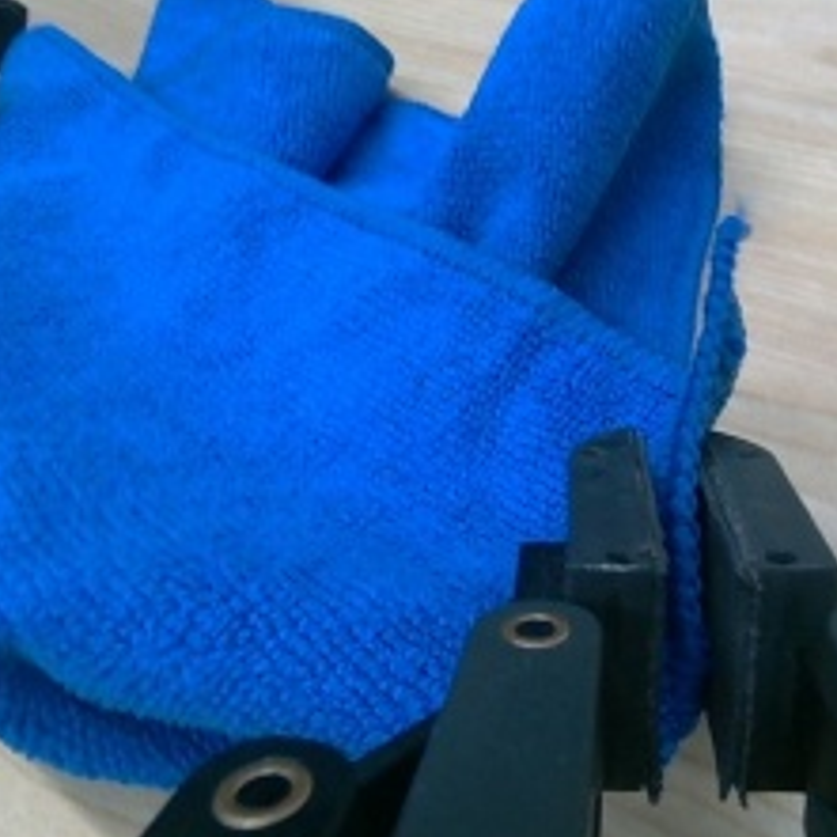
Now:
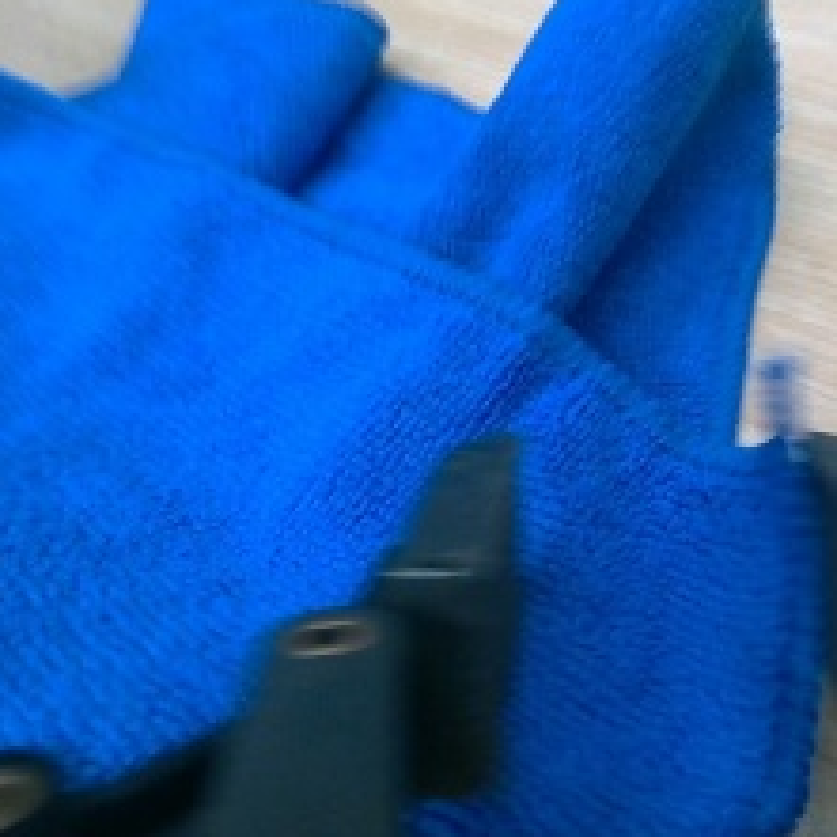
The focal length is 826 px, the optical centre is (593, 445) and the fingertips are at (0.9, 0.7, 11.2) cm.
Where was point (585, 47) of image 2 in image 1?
[540, 61]
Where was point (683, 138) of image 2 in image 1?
[633, 135]
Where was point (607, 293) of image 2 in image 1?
[570, 277]
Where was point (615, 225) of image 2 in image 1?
[577, 221]
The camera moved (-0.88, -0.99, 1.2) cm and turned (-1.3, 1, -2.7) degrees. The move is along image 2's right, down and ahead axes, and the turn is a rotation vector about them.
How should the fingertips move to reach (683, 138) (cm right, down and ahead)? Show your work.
Same point in image 1: (633, 135)
Lens distortion: small
Without the rotation = (633, 135) rotated by (1.3, -1, 2.7) degrees = (634, 116)
Disparity in x = 634 - 683 = -49 px
Pixels from centre = 634 - 593 = 41 px
Depth = (focal length * move right - pixels from centre * move ahead) / disparity = (826 * (-0.88) - 41 * 1.2) / (-49) = (-726.88 - 49.2) / (-49) = -776.08 / (-49) = 15.8 cm
Right of the camera = (x - centre x) * depth / focal length = (683 - 593) * 15.8 / 826 = 1.7 cm
Down from the camera = (y - centre y) * depth / focal length = (138 - 445) * 15.8 / 826 = -5.9 cm
Offset = (right, down, depth) - fingertips = (1.7, -5.9, 15.8) - (0.9, 0.7, 11.2) = (0.8, -6.6, 4.6) cm
Between the fingers? no
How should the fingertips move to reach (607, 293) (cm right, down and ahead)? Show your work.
Same point in image 1: (570, 277)
Lens distortion: small
Without the rotation = (570, 277) rotated by (1.3, -1, 2.7) degrees = (564, 256)
Disparity in x = 564 - 607 = -43 px
Pixels from centre = 564 - 593 = -29 px
Depth = (focal length * move right - pixels from centre * move ahead) / disparity = (826 * (-0.88) - (-29) * 1.2) / (-43) = (-726.88 - (-34.8)) / (-43) = -692.08 / (-43) = 16.1 cm
Right of the camera = (x - centre x) * depth / focal length = (607 - 593) * 16.1 / 826 = 0.3 cm
Down from the camera = (y - centre y) * depth / focal length = (293 - 445) * 16.1 / 826 = -3.0 cm
Offset = (right, down, depth) - fingertips = (0.3, -3.0, 16.1) - (0.9, 0.7, 11.2) = (-0.6, -3.7, 4.9) cm
Between the fingers? no
